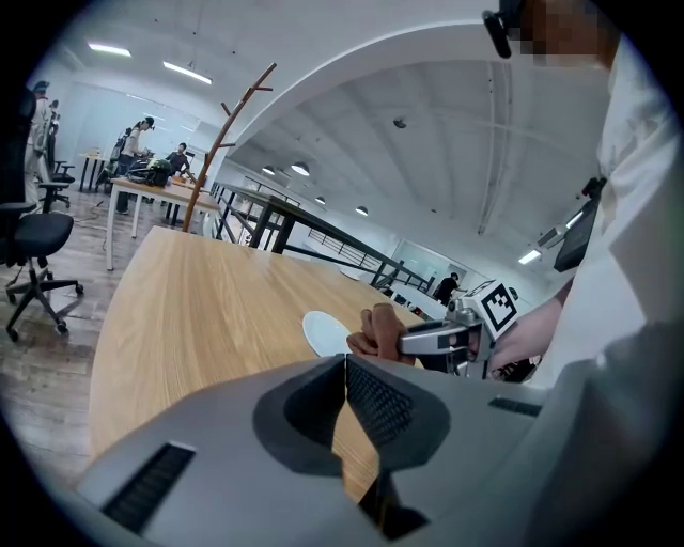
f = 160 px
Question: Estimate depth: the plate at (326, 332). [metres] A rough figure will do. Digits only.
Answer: 0.4

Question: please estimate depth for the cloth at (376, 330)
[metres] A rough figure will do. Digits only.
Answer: 0.2

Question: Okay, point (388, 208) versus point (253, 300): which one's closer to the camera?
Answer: point (253, 300)

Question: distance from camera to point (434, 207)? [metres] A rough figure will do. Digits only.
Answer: 4.8

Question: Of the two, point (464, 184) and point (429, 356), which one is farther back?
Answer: point (464, 184)

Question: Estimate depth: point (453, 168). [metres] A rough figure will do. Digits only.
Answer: 2.8

